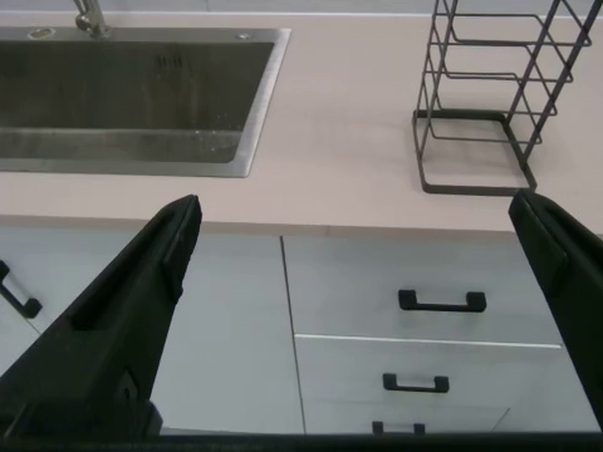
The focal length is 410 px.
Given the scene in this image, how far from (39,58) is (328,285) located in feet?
2.211

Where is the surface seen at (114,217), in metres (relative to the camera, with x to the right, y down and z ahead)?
(-0.173, -0.007, 0.391)

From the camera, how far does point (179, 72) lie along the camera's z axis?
0.739 metres

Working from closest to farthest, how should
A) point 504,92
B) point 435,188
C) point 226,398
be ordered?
point 435,188
point 504,92
point 226,398

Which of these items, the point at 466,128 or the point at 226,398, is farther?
the point at 226,398

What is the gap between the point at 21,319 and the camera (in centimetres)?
55.2

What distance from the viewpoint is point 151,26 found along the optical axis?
76.6cm

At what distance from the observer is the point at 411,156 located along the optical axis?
0.442 metres

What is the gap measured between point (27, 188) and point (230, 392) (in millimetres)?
442

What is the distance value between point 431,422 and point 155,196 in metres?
0.663

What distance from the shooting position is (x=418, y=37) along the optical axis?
69.4cm

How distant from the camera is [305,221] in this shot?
37.3 centimetres

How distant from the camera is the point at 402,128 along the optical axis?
483 millimetres

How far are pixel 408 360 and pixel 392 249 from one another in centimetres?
25.3

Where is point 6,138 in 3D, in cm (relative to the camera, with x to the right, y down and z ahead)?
(-56.0, -16.6, 81.4)

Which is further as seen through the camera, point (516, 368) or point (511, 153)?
point (516, 368)

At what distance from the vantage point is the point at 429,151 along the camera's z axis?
1.456ft

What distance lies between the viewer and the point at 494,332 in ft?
1.658

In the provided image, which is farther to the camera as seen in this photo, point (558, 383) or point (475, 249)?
point (558, 383)

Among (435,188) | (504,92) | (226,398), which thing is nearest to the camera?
(435,188)

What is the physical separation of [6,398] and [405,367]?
0.592 metres

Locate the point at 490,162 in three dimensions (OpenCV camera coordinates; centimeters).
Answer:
(20.1, -6.8, 42.4)

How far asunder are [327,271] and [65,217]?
10.09 inches
